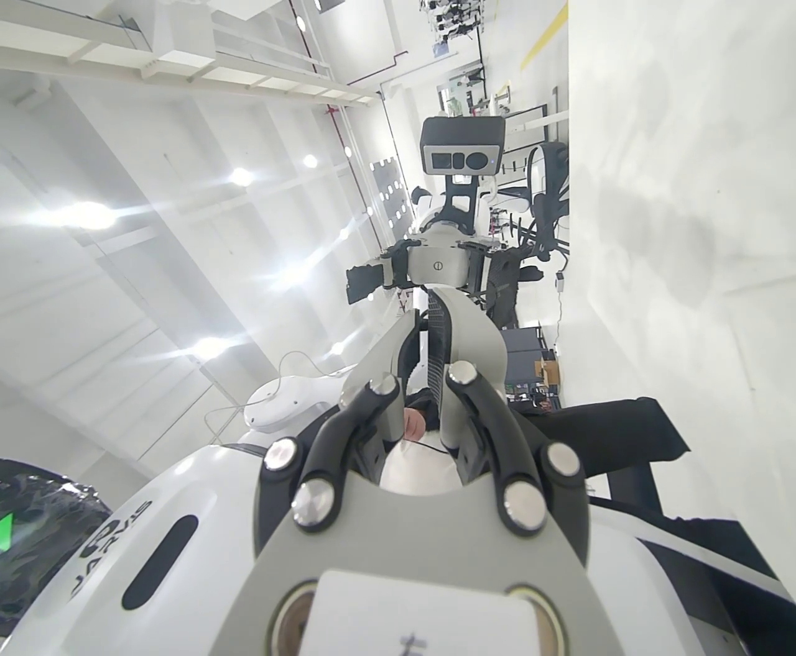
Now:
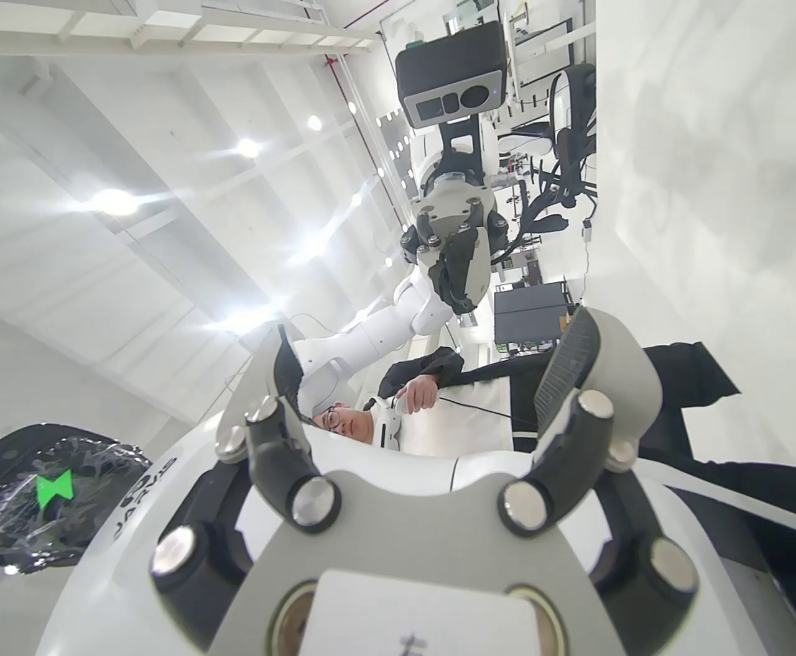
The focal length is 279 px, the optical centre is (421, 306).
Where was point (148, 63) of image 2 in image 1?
[153, 91]
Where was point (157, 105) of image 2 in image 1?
[155, 129]
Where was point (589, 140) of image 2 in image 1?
[562, 205]
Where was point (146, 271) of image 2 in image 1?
[110, 288]
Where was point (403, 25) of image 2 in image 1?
[400, 89]
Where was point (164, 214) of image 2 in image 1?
[142, 231]
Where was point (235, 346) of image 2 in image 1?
[195, 374]
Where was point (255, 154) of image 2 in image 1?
[247, 184]
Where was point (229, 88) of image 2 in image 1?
[231, 122]
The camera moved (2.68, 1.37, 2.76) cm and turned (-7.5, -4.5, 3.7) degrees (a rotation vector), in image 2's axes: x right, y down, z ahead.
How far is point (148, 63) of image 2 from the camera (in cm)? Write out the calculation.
Same point in image 1: (153, 91)
Lens distortion: small
Corrected for the turn = (153, 91) rotated by (7.5, 4.5, -3.7) degrees = (152, 65)
Parallax in x = 152 - 148 = 4 px, too small to triangulate
Depth ~ 342.8 cm
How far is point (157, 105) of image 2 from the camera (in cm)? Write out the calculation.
Same point in image 1: (155, 129)
Lens distortion: small
Corrected for the turn = (155, 129) rotated by (7.5, 4.5, -3.7) degrees = (161, 107)
Parallax in x = 161 - 157 = 4 px, too small to triangulate
Depth ~ 350.1 cm
